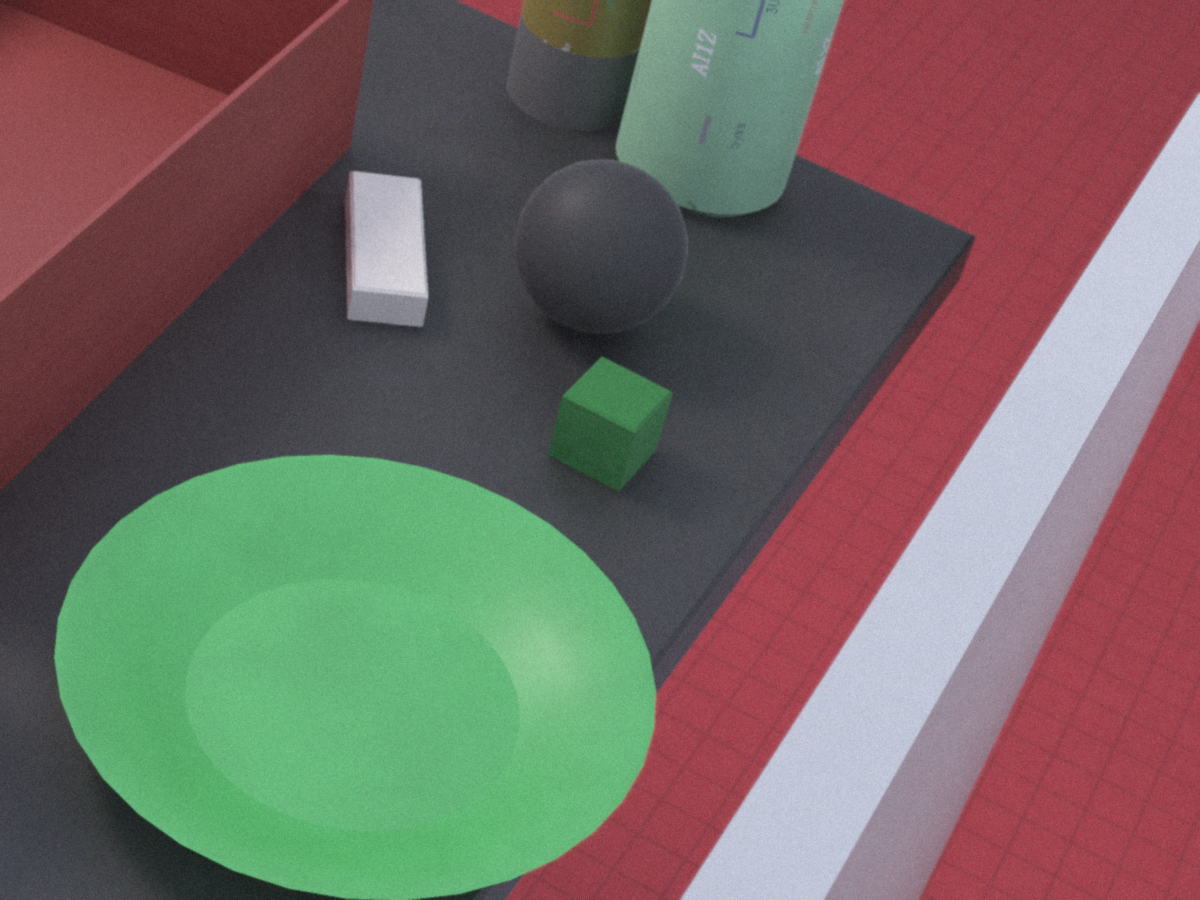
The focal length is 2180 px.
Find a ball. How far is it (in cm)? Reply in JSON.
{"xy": [601, 246], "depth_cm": 85.8}
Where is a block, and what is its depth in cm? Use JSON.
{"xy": [609, 423], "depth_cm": 81.8}
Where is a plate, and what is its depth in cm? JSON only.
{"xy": [355, 677], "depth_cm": 73.0}
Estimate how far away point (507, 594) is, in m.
0.765
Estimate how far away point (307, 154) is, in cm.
92.6
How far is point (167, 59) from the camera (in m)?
0.982
